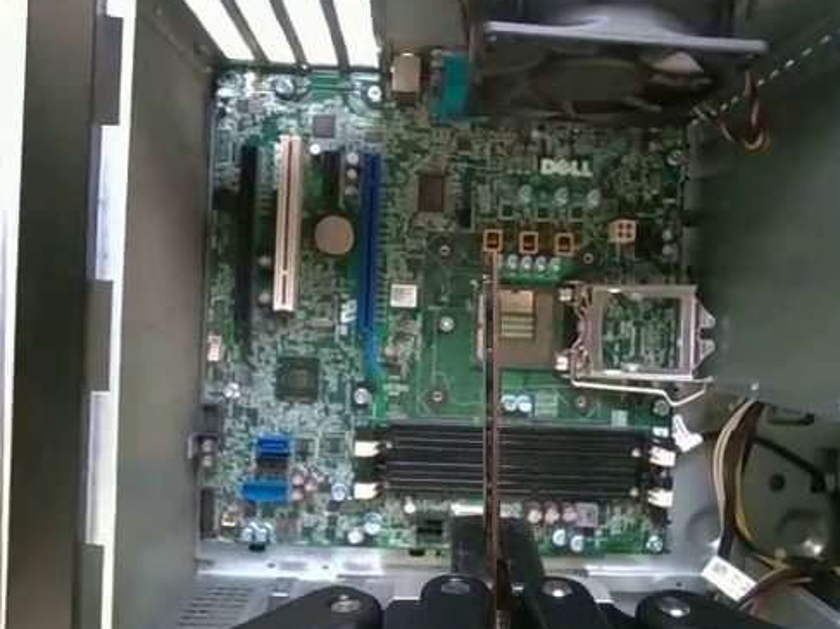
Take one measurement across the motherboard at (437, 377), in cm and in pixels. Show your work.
True span ≈ 22.2 cm
Edges: (427, 550), (452, 121)
Apparent span = √((452 − 427)² + (550 − 121)²) = 430 px
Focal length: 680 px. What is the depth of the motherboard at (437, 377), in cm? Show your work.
Distance from the camera = focal length × true span / apparent span = 680 × 22.2 / 430 = 35.1 cm
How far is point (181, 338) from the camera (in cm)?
32.2
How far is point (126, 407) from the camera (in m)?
0.266
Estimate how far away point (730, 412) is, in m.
0.364
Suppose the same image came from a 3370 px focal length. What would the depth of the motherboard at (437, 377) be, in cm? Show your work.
Distance from the camera = focal length × true span / apparent span = 3370 × 22.2 / 430 = 174.0 cm
